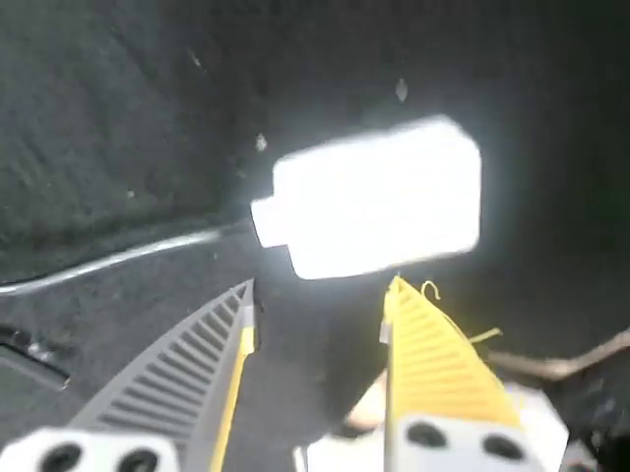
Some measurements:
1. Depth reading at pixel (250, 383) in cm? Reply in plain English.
Around 16.9 centimeters.
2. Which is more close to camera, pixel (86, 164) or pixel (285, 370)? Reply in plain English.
Pixel (86, 164).
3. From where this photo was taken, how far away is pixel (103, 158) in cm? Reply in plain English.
Around 12.6 centimeters.
